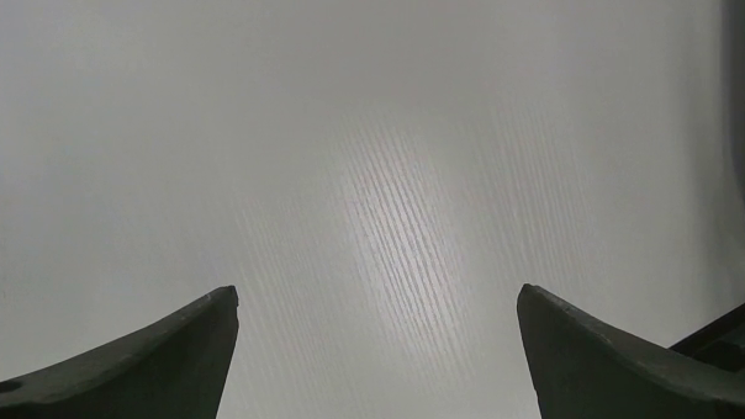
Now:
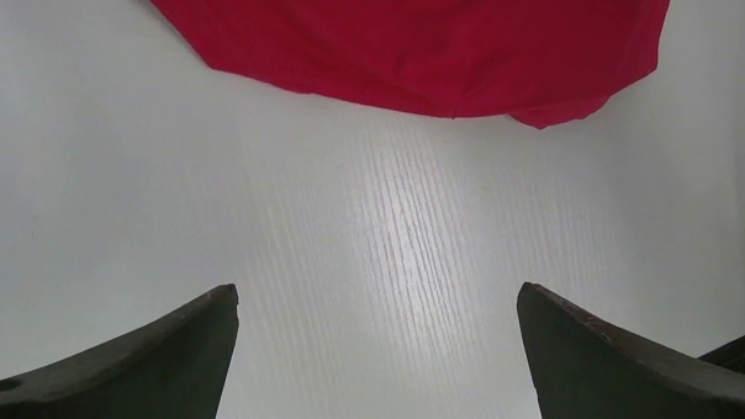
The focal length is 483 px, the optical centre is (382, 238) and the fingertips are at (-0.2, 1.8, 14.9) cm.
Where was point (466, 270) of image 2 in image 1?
[453, 264]
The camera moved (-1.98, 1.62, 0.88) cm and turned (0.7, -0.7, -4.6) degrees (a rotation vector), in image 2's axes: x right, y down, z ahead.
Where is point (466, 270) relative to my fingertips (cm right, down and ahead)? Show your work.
In image 1: (453, 264)
Lens distortion: small
Without the rotation = (453, 264) rotated by (-0.7, 0.7, 4.6) degrees = (457, 276)
Parallax in x = 457 - 466 = -9 px, too small to triangulate
Depth by eye: about 31.6 cm
Right of the camera = (x - centre x) * depth / focal length = (466 - 382) * 31.6 / 483 = 5.5 cm
Down from the camera = (y - centre y) * depth / focal length = (270 - 238) * 31.6 / 483 = 2.1 cm
From the fingertips = (right, down, depth) - fingertips = (5.5, 2.1, 31.6) - (-0.2, 1.8, 14.9) = (5.7, 0.3, 16.7) cm
Between the fingers? no
